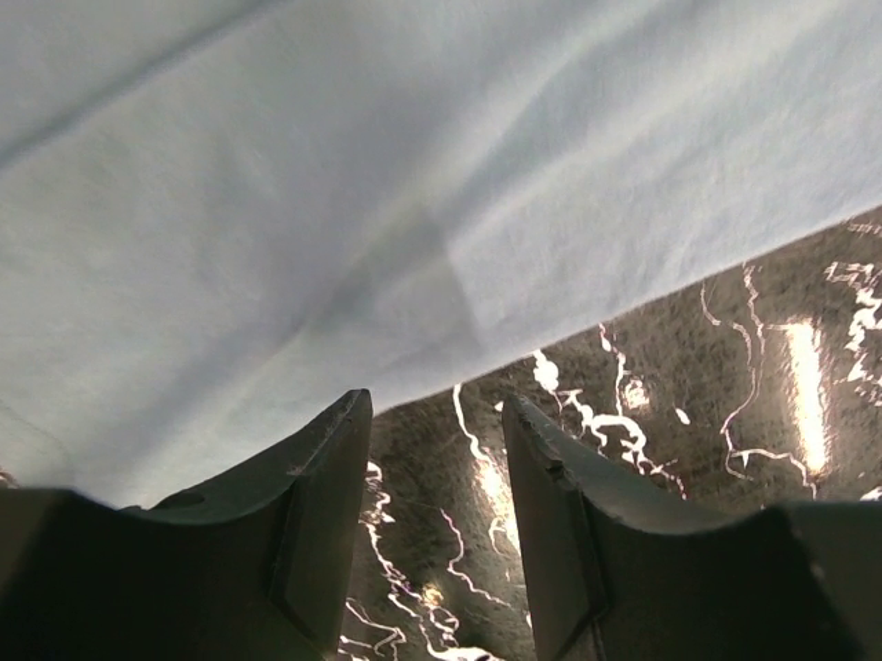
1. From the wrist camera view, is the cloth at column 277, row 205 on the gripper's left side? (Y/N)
Y.
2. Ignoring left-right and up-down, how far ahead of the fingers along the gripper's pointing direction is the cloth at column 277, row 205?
The cloth at column 277, row 205: 0.044 m.
